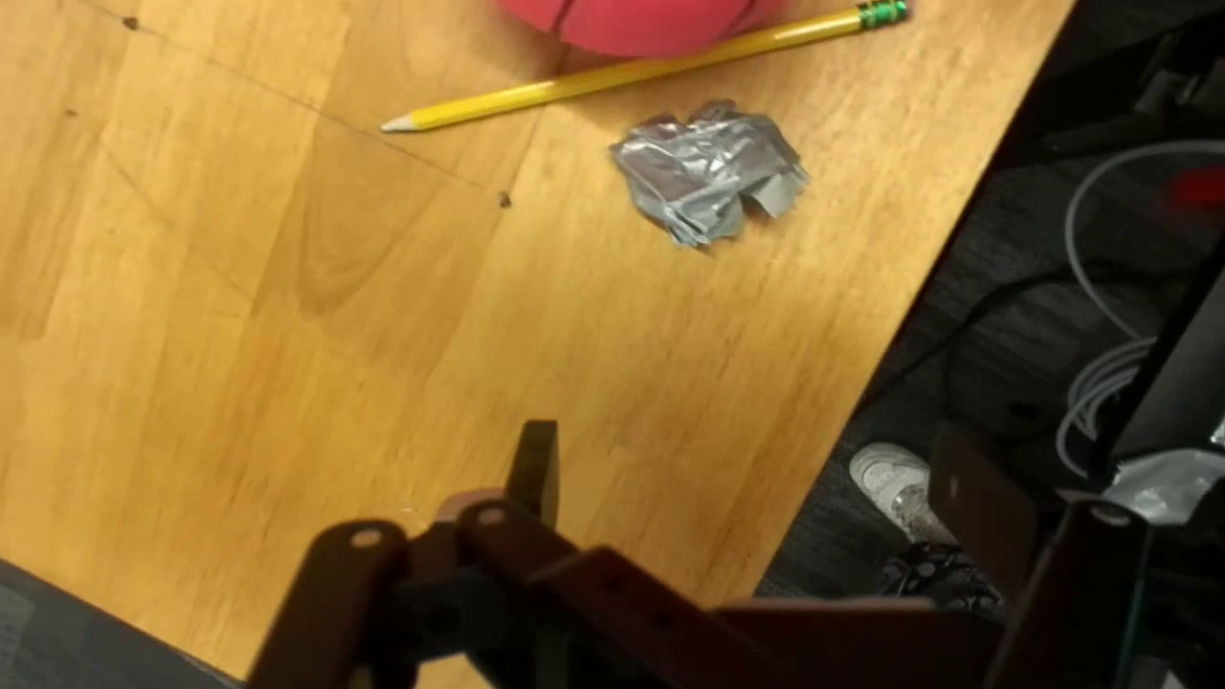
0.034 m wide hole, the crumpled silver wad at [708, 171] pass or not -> No.
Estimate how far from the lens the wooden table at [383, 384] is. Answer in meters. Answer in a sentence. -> The wooden table at [383, 384] has a depth from the camera of 0.272 m.
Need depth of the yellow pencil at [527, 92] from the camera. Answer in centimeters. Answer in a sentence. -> The depth of the yellow pencil at [527, 92] is 24.5 cm.
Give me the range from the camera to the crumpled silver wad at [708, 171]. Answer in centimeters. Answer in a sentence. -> From the lens, the crumpled silver wad at [708, 171] is about 22.4 cm away.
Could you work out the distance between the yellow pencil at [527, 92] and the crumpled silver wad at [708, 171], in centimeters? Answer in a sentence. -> From the yellow pencil at [527, 92] to the crumpled silver wad at [708, 171] it is 7.2 cm.
